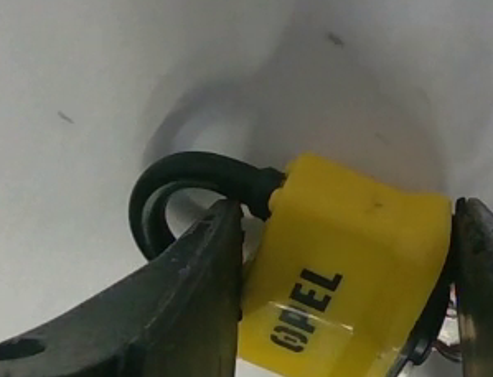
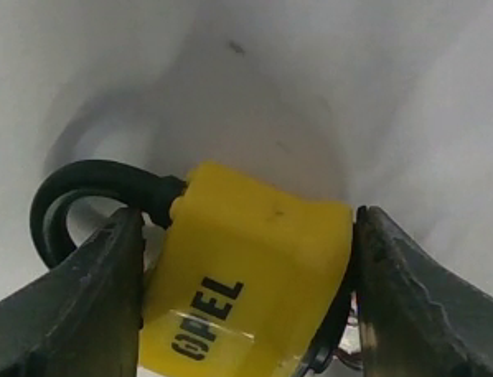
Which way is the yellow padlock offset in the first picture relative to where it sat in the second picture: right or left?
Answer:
right
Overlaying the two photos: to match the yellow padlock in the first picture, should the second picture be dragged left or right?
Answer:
right
